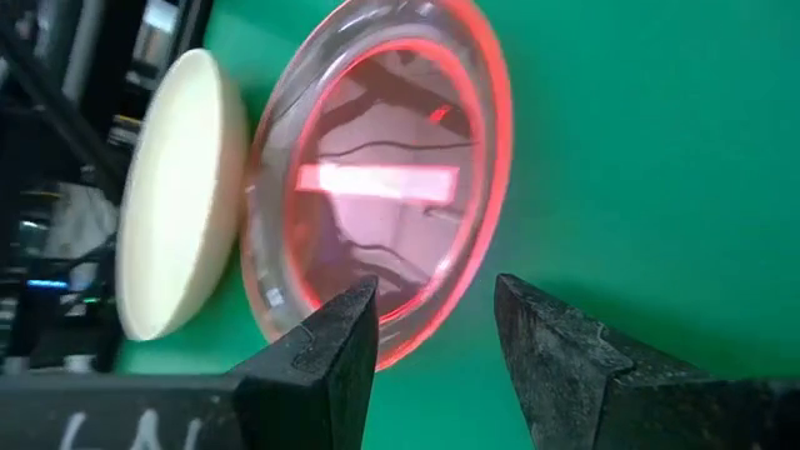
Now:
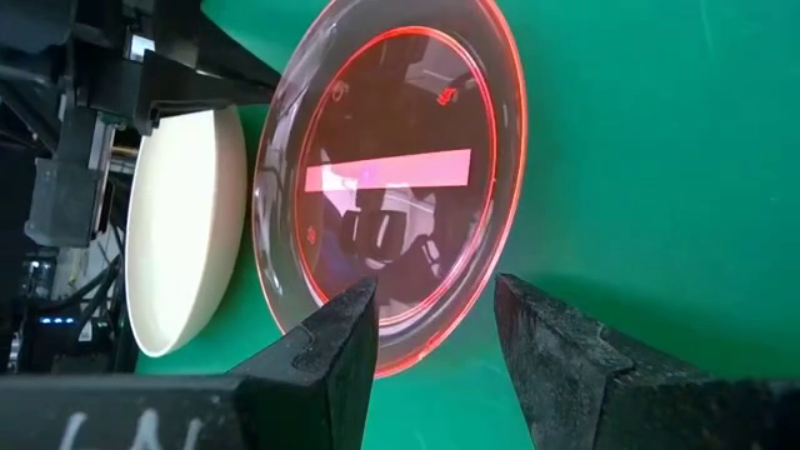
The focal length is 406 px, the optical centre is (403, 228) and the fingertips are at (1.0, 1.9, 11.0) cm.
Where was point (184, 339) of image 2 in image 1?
[174, 325]
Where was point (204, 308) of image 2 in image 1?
[195, 297]
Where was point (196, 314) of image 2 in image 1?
[187, 302]
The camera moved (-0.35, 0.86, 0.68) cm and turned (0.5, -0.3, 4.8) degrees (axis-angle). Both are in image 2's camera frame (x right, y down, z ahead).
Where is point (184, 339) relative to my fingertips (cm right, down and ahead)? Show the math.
Same point in image 1: (174, 325)
Lens distortion: small
Corrected for the turn = (174, 325) rotated by (-0.5, 0.3, -4.8) degrees = (185, 347)
Shift in y = 347 − 339 = 8 px, too small to triangulate
Depth ≈ 25.5 cm
Right of the camera = (x − centre x) × depth ÷ focal length = (184 − 403) × 25.5 ÷ 406 = -13.8 cm
Down from the camera = (y − centre y) × depth ÷ focal length = (339 − 228) × 25.5 ÷ 406 = 7.0 cm
Offset = (right, down, depth) − fingertips = (-13.8, 7.0, 25.5) − (1.0, 1.9, 11.0) = (-14.8, 5.1, 14.5) cm
Between the fingers? no
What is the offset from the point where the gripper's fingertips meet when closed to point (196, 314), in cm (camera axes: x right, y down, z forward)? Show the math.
Same point in image 1: (187, 302)
Lens distortion: small
Corrected for the turn = (187, 302) rotated by (-0.5, 0.3, -4.8) degrees = (196, 323)
Shift in y = 323 − 314 = 9 px, too small to triangulate
Depth ≈ 24.5 cm
Right of the camera = (x − centre x) × depth ÷ focal length = (196 − 403) × 24.5 ÷ 406 = -12.5 cm
Down from the camera = (y − centre y) × depth ÷ focal length = (314 − 228) × 24.5 ÷ 406 = 5.2 cm
Offset = (right, down, depth) − fingertips = (-12.5, 5.2, 24.5) − (1.0, 1.9, 11.0) = (-13.5, 3.3, 13.5) cm
Between the fingers? no
